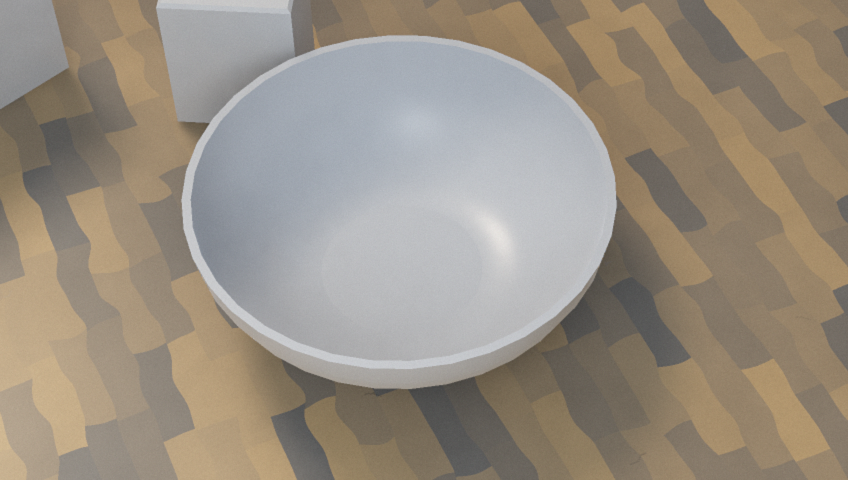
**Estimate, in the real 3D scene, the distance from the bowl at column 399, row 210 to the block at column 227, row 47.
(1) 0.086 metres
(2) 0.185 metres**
(1)

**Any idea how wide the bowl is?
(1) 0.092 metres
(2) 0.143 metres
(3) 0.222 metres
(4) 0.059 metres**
(2)

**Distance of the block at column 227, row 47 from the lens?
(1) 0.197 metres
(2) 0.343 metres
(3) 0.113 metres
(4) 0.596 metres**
(4)

